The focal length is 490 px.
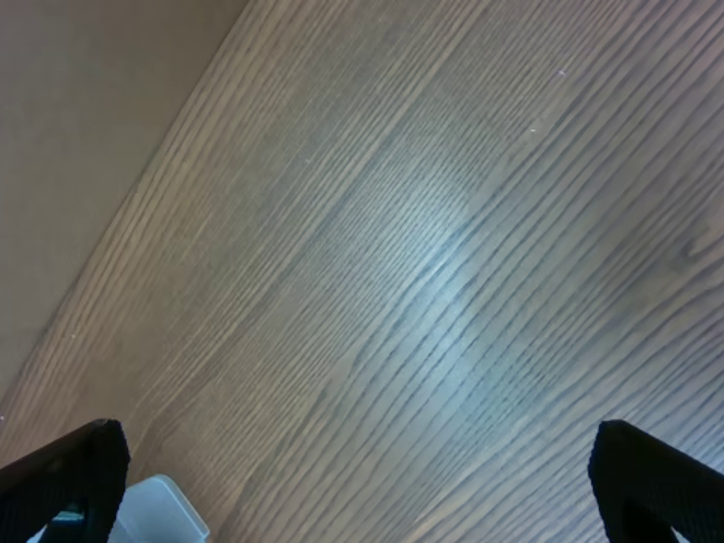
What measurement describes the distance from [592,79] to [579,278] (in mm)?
132

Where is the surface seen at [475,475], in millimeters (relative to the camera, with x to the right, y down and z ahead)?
(83, 149, 359)

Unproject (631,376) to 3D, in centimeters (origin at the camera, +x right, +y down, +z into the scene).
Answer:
(17.7, 6.9, 32.5)

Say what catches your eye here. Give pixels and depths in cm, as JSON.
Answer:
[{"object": "bin", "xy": [162, 518], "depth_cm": 43.6}]

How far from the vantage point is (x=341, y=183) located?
381 millimetres

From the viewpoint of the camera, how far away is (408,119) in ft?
1.190

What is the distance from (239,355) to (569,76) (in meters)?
0.329

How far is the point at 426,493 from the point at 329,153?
272 mm

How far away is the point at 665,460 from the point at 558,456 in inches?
11.70

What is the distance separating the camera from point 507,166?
343 mm

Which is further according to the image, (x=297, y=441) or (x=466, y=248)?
(x=297, y=441)

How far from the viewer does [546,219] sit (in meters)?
0.336

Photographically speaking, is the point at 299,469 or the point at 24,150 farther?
the point at 299,469

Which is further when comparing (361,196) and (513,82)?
(361,196)

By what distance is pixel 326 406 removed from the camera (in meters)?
0.394

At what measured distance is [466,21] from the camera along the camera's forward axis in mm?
346

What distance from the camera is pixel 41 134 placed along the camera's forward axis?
13.49 inches

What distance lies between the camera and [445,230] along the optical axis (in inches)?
14.09
